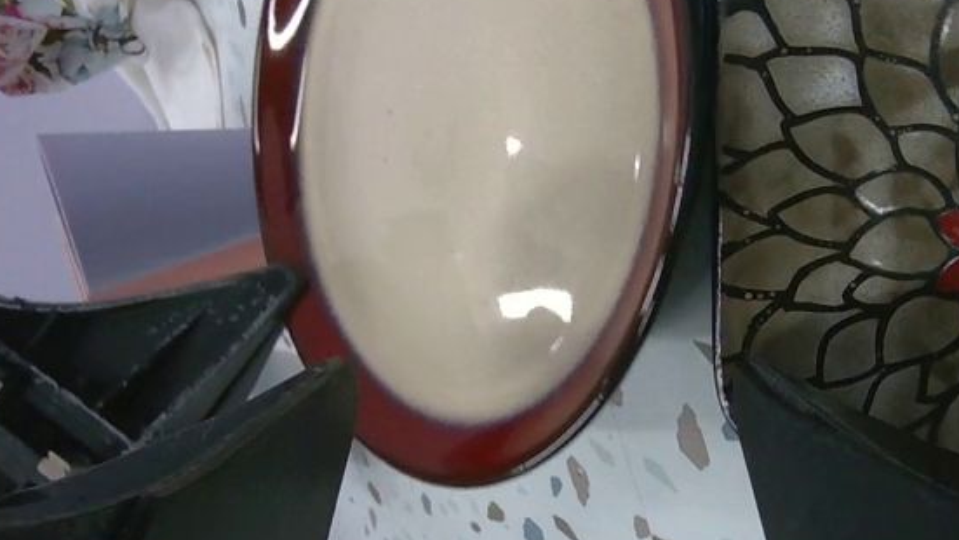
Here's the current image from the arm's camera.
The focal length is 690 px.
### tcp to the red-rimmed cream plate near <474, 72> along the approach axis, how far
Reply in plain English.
The approach-axis offset between the TCP and the red-rimmed cream plate near <474, 72> is 3.6 in.

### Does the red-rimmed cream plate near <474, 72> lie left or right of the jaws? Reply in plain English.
Measured against the claw, the red-rimmed cream plate near <474, 72> lies left.

